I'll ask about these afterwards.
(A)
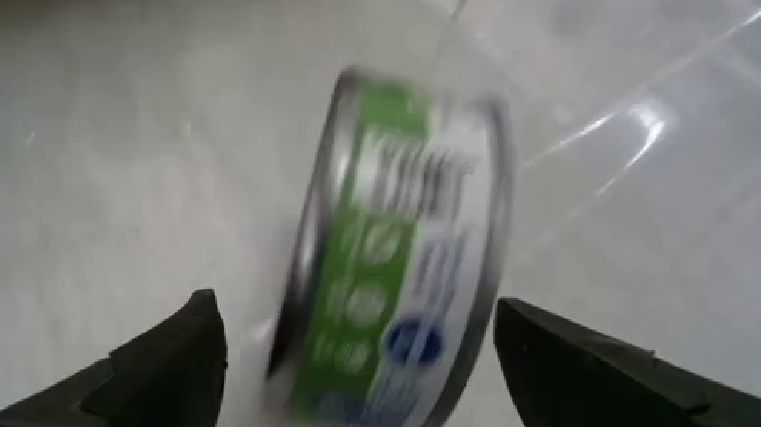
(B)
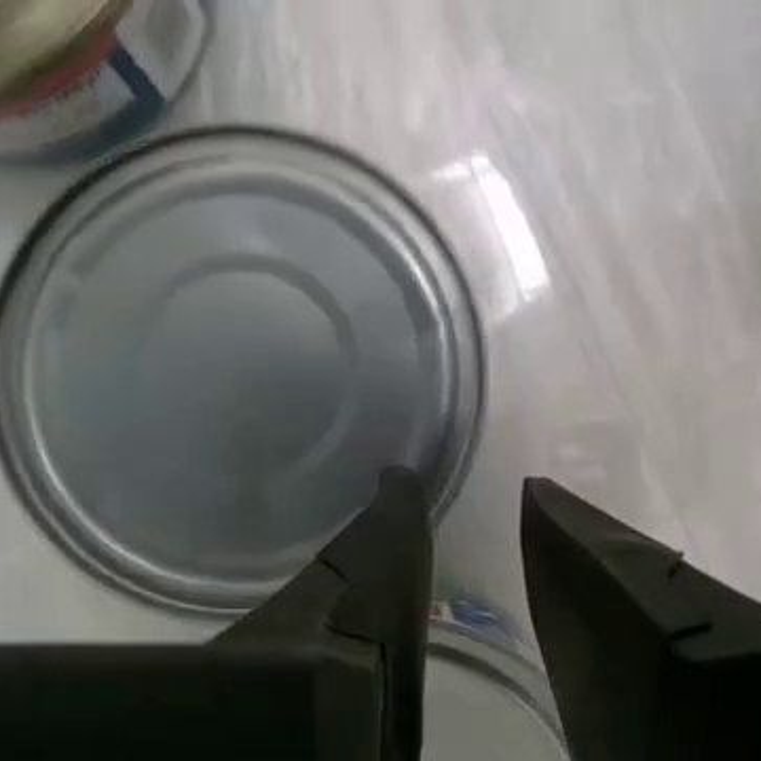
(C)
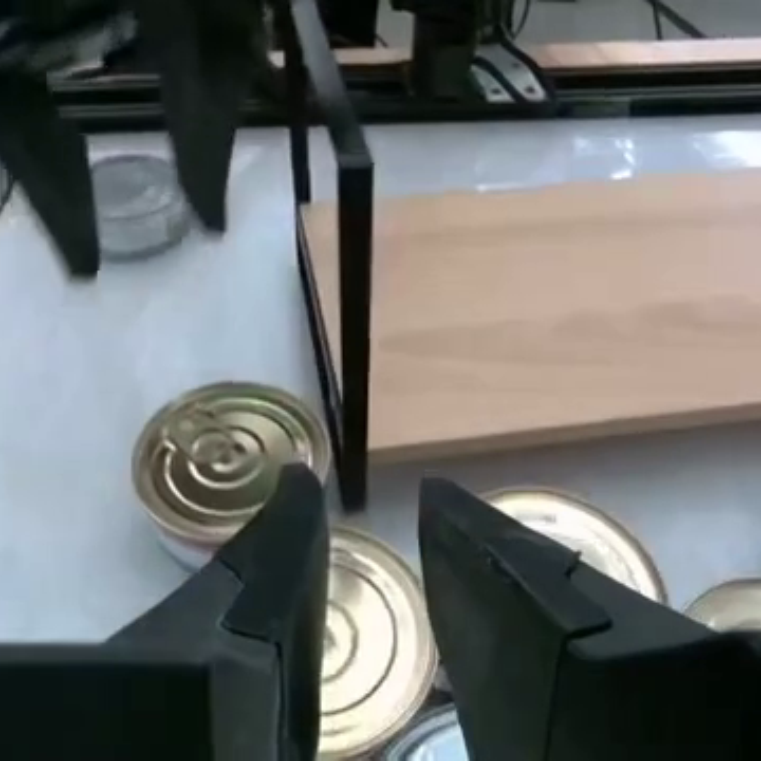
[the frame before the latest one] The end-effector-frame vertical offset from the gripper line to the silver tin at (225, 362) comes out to 11 mm up.
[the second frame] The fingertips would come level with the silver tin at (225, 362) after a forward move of 37 mm.
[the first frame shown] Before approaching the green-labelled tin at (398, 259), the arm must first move 4 mm to the right and 19 mm up.
